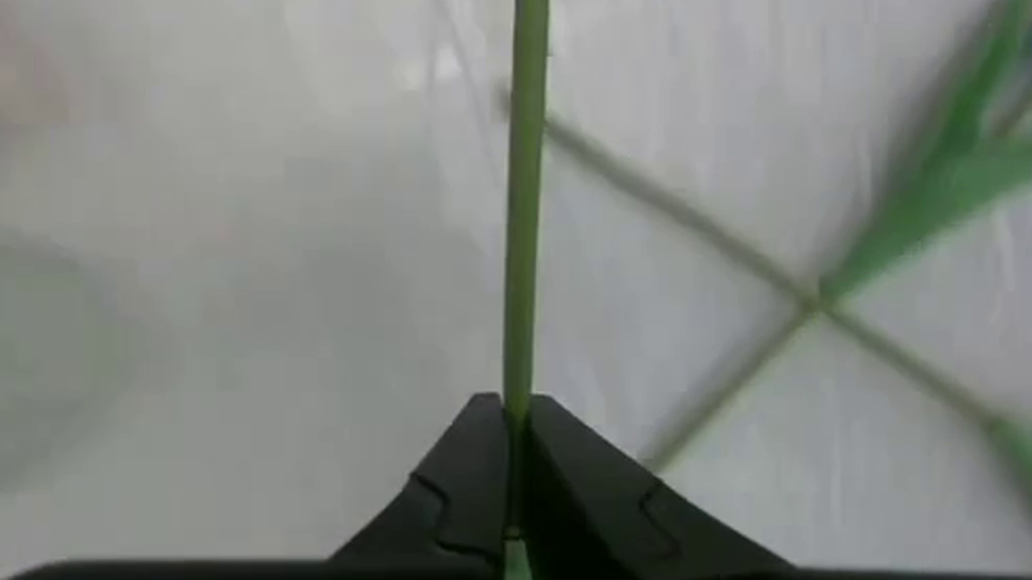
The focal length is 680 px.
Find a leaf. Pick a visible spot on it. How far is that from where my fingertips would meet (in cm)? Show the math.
Where the fingertips would meet: at (521, 418), depth ≈ 10.9 cm
Leaf: at (1007, 164), depth ≈ 18.7 cm
Forward = object depth - fingertip depth = 18.7 - 10.9 = 7.8 cm
Right of the fingertips ≈ 14.4 cm
Down from the fingertips ≈ -5.7 cm
Total distance = √(forward² + right² + down²) = √(7.8² + 14.4² + (-5.7)²) = 17.3 cm
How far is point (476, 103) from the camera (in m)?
0.190
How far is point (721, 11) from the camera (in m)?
0.194
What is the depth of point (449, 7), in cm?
18.6
